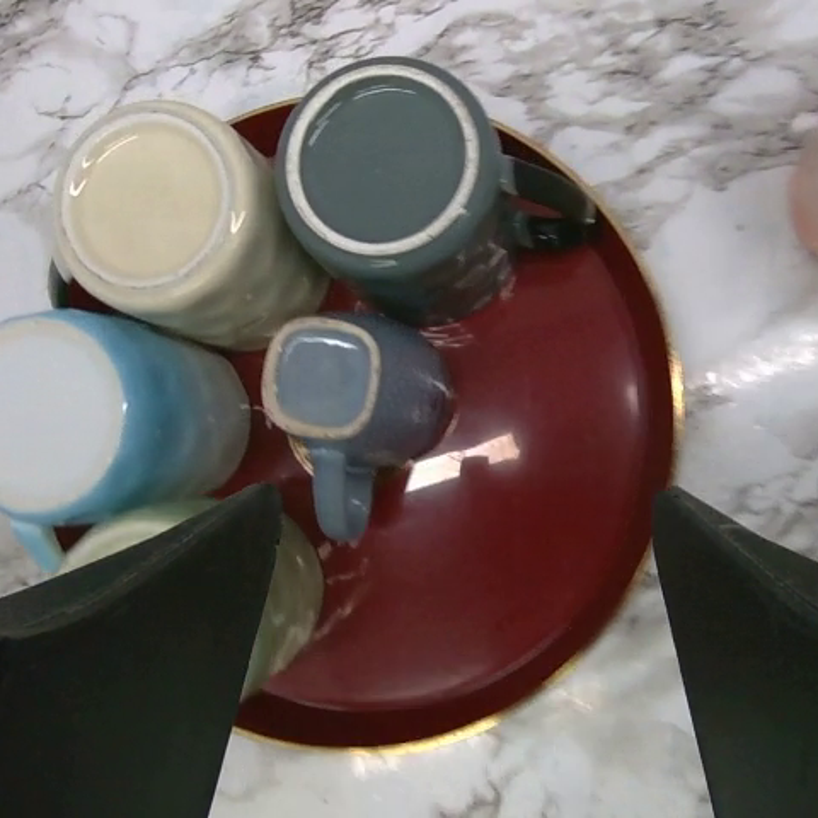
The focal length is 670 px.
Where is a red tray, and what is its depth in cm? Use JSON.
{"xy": [500, 553], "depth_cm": 31.5}
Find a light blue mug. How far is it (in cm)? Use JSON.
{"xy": [84, 416], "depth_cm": 24.2}
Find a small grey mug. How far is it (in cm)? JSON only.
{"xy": [357, 384], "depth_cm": 23.4}
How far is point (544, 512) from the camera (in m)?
0.31
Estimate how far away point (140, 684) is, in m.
0.09
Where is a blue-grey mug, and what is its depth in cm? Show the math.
Pixel: (397, 188)
Opposite edges: (345, 282), (488, 120)
Apparent span = sqrt((488 - 345)^2 + (282 - 120)^2) = 216 px
True span: about 7.8 cm
Depth = focal length * true span / apparent span = 670 * 7.8 / 216 = 24.2 cm
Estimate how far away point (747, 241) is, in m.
0.32
